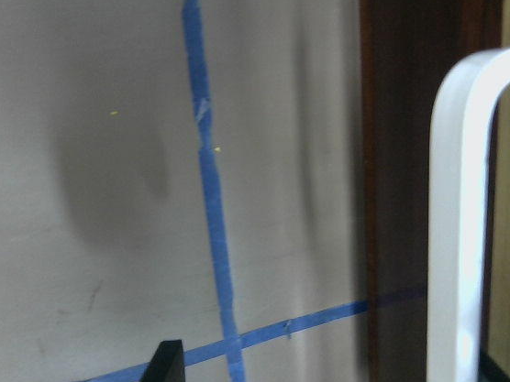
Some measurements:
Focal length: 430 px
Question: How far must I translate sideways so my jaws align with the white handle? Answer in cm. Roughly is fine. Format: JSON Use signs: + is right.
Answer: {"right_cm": 5}

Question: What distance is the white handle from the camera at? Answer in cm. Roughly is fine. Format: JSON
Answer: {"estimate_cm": 13}

